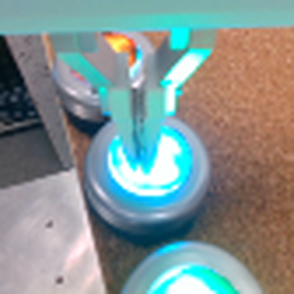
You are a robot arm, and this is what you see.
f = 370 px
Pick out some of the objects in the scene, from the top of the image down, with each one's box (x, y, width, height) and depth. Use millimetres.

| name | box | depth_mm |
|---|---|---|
| round silver push light | [52, 32, 102, 90] | 220 |
| round silver push light | [84, 119, 126, 115] | 178 |
| round silver push light | [122, 242, 140, 52] | 165 |

